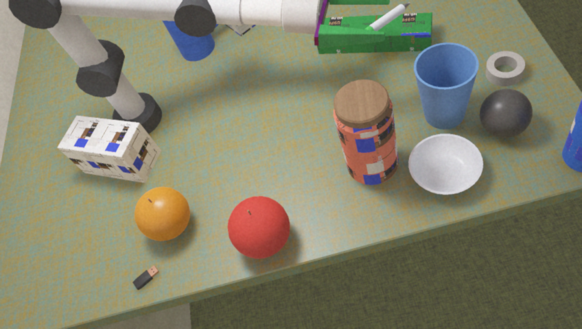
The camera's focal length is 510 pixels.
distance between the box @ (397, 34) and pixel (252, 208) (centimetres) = 38
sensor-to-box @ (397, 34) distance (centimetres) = 81
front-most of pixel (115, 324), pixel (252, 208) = pixel (252, 208)
